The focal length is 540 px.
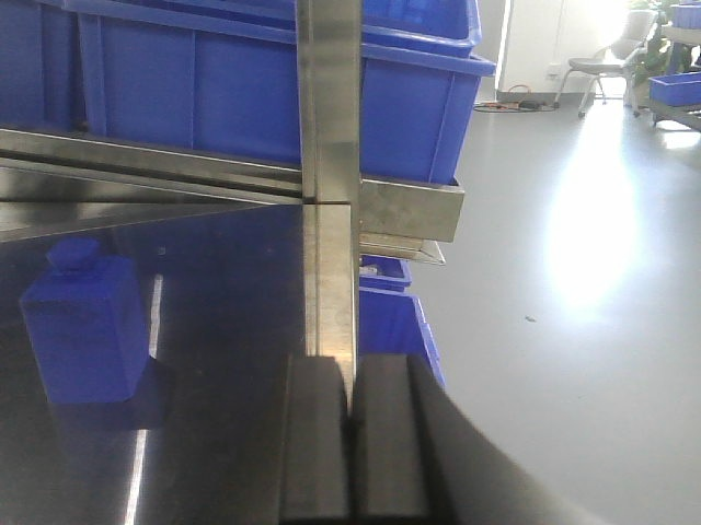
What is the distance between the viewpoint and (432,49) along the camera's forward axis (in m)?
0.588

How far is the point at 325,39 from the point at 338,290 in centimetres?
24.6

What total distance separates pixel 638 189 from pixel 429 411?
3.049 metres

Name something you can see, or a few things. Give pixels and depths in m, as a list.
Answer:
- floor [569,327]: 1.686 m

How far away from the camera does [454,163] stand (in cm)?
65.1

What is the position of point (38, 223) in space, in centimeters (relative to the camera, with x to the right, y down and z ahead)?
(-30.8, -1.9, 54.1)

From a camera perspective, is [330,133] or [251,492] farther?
[330,133]

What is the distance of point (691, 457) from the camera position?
1218mm

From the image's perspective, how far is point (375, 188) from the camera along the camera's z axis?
625 millimetres

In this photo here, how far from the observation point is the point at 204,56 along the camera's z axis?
0.593 m

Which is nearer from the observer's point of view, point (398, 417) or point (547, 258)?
point (398, 417)

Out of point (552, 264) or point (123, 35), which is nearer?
point (123, 35)

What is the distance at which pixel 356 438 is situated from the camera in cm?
8.9

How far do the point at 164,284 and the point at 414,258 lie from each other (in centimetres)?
36.2

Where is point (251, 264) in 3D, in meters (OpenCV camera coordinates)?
(-0.083, 0.018, 0.464)

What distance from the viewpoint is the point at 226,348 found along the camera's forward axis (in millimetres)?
352

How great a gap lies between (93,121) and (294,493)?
64.1 centimetres

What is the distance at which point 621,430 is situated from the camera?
4.257 feet
